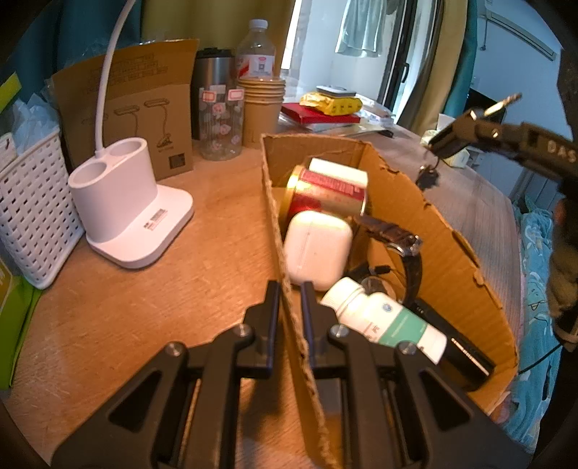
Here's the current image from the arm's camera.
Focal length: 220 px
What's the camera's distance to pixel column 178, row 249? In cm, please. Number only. 17.5
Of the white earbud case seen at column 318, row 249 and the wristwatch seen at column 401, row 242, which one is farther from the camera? white earbud case
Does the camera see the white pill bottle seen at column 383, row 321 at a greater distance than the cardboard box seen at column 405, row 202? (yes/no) no
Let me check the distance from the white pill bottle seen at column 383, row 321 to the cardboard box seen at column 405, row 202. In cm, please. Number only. 11.9
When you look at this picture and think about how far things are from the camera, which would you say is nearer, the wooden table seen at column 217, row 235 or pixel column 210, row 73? wooden table seen at column 217, row 235
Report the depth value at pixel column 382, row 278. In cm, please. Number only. 16.6
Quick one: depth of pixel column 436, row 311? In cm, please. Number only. 13.1
